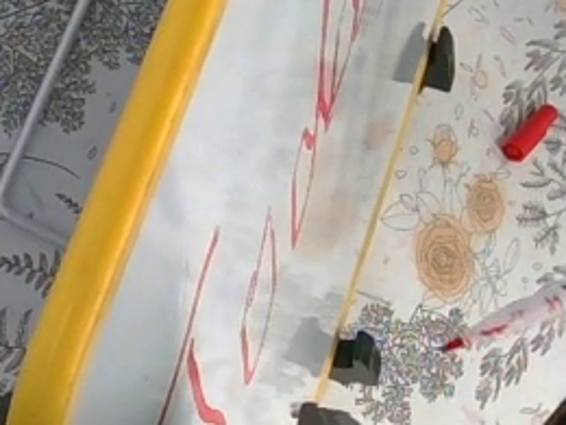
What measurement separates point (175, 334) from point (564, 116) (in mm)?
420

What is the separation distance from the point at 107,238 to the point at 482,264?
0.37m

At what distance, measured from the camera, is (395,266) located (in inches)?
17.58

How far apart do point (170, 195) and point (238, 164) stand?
1.40 inches

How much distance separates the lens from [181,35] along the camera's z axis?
14.5 centimetres

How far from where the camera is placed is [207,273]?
6.95 inches

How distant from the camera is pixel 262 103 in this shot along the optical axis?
0.18 m

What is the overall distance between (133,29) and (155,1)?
0.057ft

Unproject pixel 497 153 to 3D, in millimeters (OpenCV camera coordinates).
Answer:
(108, -29, 502)

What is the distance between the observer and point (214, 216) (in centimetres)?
17.2

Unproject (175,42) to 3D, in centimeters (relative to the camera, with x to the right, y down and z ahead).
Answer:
(-1.7, -2.5, 14.4)

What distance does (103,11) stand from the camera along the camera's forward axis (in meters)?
0.37

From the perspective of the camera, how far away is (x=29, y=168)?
1.116 ft

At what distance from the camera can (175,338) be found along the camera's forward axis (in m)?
0.16

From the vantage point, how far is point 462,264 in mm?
474

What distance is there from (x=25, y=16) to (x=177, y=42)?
0.23 metres

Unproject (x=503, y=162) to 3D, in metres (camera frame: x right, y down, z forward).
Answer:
(0.112, -0.024, 0.505)
